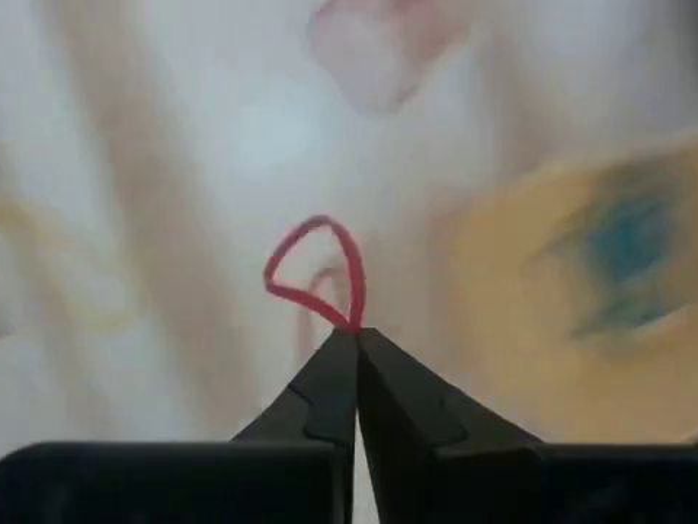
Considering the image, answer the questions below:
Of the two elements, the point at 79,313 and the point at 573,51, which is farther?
the point at 573,51

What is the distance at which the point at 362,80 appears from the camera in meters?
0.26

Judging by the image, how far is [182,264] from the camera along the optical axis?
22.3 centimetres

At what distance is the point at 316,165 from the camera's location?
9.82 inches

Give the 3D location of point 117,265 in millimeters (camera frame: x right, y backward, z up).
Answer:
(-109, -211, -2)

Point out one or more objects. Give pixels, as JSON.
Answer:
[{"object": "small red band", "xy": [316, 284]}]

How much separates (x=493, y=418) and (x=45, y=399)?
8.27 inches

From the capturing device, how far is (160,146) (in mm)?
218

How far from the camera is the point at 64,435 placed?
20.4 cm

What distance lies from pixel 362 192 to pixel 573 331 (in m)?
0.17

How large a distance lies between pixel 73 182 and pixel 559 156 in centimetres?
28.4

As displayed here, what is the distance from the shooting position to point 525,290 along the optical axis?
0.30 meters

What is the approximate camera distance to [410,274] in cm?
27.3

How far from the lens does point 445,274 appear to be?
0.28 m

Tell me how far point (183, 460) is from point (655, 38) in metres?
0.42

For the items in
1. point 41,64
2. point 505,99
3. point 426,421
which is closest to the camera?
point 426,421

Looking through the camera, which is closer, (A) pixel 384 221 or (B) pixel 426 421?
(B) pixel 426 421

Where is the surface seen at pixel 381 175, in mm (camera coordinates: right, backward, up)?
(18, -265, 48)
